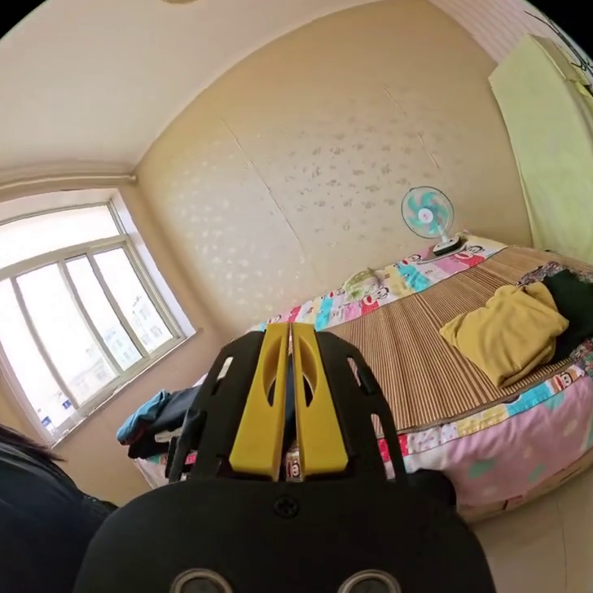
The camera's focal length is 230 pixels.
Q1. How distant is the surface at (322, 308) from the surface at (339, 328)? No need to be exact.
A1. ~0.56 m

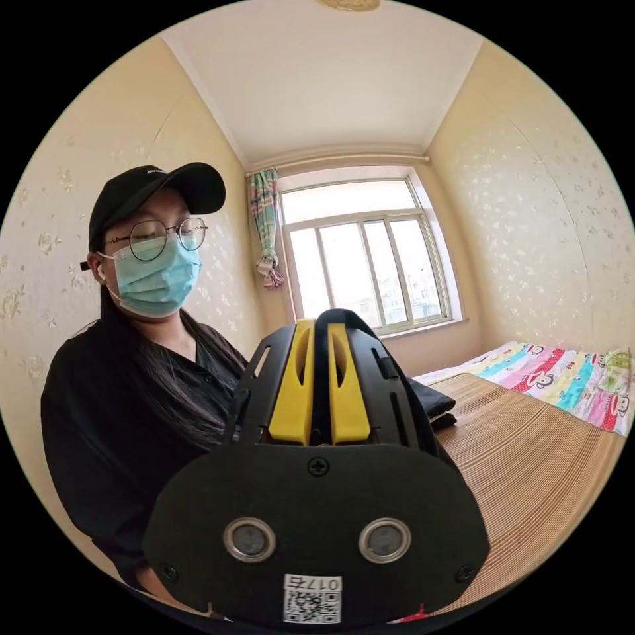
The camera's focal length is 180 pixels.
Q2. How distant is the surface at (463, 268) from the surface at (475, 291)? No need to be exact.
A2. ~0.31 m

